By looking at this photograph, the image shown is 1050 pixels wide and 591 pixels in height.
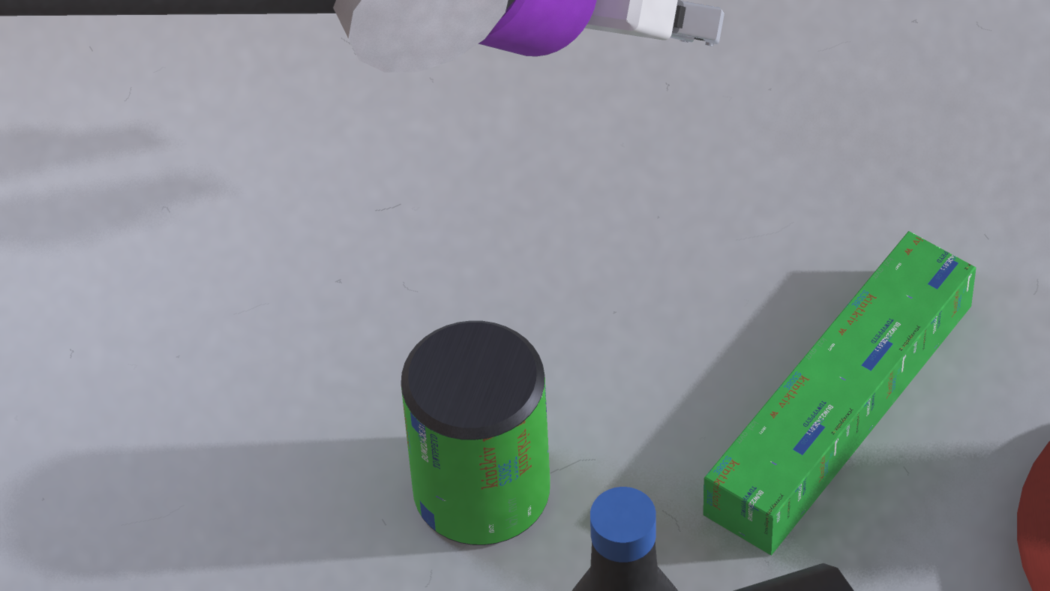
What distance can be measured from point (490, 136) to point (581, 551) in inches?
11.34

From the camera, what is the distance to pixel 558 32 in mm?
1700

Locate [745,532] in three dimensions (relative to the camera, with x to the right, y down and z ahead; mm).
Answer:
(117, 126, 1781)

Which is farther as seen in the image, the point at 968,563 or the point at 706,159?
the point at 706,159

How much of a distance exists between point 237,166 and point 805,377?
0.369 metres

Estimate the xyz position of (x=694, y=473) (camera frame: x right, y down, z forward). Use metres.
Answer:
(0.092, 0.096, 1.814)

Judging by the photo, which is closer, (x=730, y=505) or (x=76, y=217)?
(x=730, y=505)

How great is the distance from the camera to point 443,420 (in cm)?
170.8

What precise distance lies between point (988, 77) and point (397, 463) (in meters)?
0.430

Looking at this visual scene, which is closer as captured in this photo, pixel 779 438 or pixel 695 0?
pixel 779 438

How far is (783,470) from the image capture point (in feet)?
5.801

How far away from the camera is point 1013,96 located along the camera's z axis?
196.1cm

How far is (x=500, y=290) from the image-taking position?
6.203ft

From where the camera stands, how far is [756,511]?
175.8 cm

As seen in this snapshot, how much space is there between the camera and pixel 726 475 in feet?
5.799

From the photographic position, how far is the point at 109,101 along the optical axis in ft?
6.500

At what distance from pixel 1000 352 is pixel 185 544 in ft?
1.504
